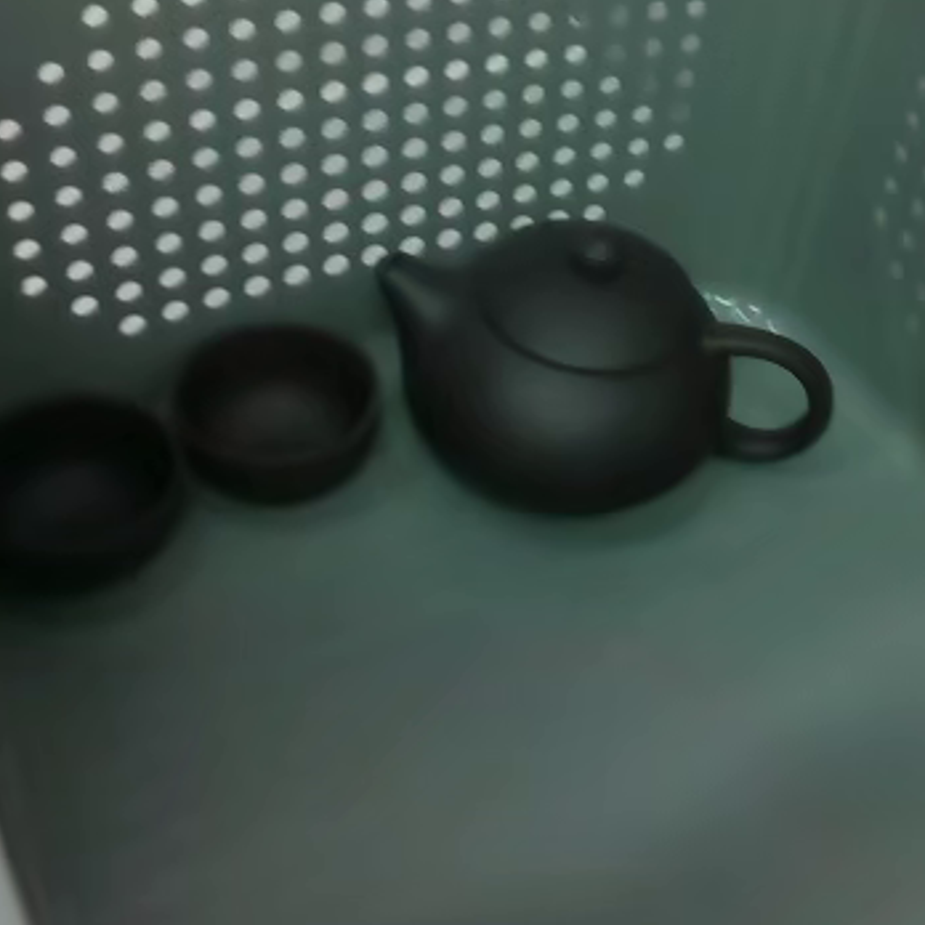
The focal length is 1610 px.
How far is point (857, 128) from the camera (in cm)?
40.8
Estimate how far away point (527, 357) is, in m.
0.366
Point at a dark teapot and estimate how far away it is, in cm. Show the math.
Position in the image: (564, 357)
Endpoints: (411, 402), (749, 329)
Apparent span = √((749 − 411)² + (402 − 329)²) = 346 px
Real span ≈ 8.3 cm
Depth = focal length × real span / apparent span = 1610 × 8.3 / 346 = 38.6 cm
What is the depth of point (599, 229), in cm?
37.4
